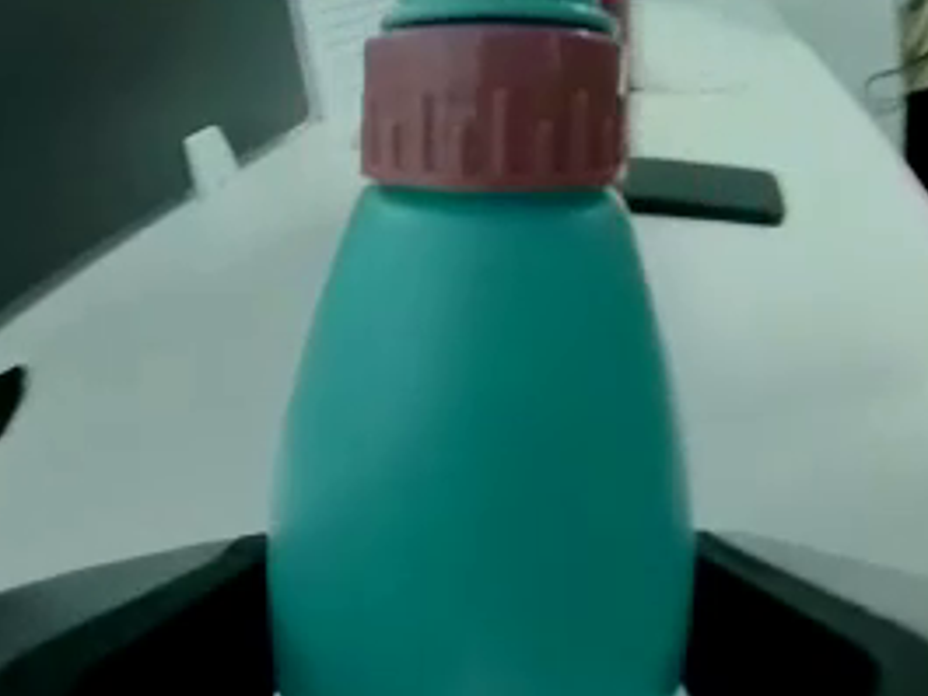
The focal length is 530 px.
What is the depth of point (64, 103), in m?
0.314
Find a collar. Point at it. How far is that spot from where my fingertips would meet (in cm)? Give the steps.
Where the fingertips would meet: at (514, 523), depth ≈ 11.0 cm
Collar: at (499, 103), depth ≈ 5.4 cm
Forward = object depth - fingertip depth = 5.4 - 11.0 = -5.6 cm
Right of the fingertips ≈ -0.6 cm
Down from the fingertips ≈ -7.2 cm
Total distance = √(forward² + right² + down²) = √((-5.6)² + (-0.6)² + (-7.2)²) = 9.1 cm
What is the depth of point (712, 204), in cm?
31.6
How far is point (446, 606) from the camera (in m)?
0.054
